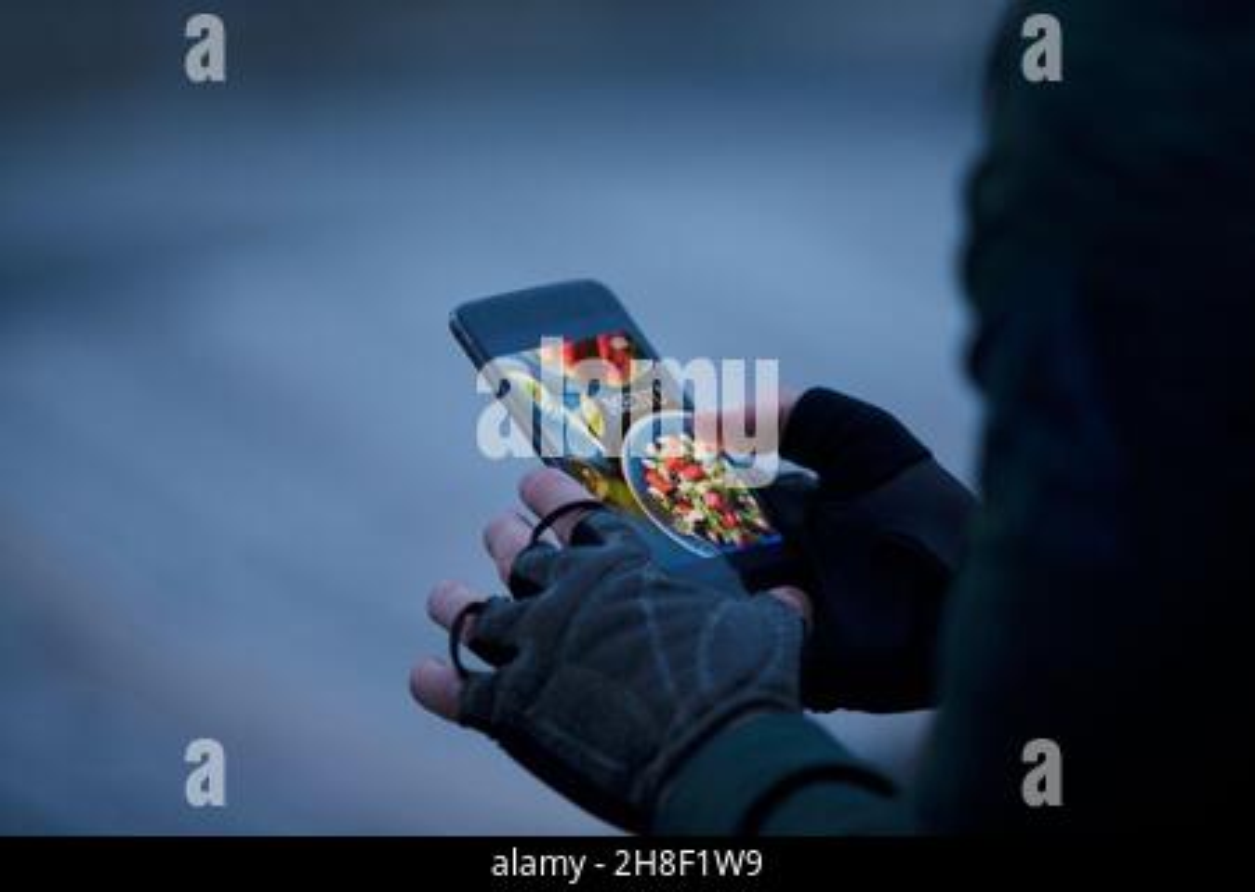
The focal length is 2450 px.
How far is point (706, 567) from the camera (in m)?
0.725
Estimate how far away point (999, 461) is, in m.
0.504
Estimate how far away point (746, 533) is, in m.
0.743
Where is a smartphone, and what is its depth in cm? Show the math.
Location: (620, 425)
Opposite edges: (495, 296), (776, 583)
Span in pixels = √((776 − 495)² + (583 − 296)²) = 402 px
True span ≈ 12.5 cm
Distance from the camera = focal length × true span ÷ span in pixels = 2450 × 12.5 ÷ 402 = 76.2 cm
